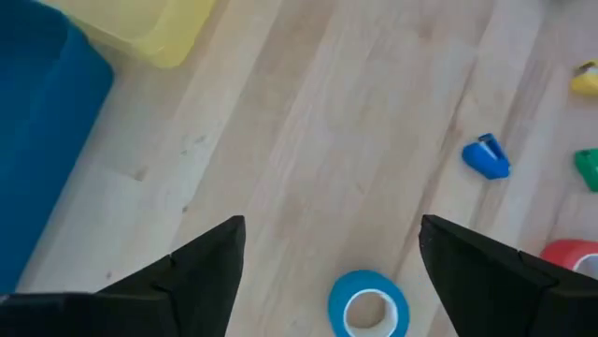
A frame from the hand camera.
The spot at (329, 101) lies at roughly 27.4 cm from the camera.
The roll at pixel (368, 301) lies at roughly 25.6 cm from the camera.
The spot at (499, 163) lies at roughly 25.5 cm from the camera.
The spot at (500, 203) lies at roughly 26.9 cm from the camera.
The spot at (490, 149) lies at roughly 25.7 cm from the camera.
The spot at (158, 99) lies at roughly 27.0 cm from the camera.
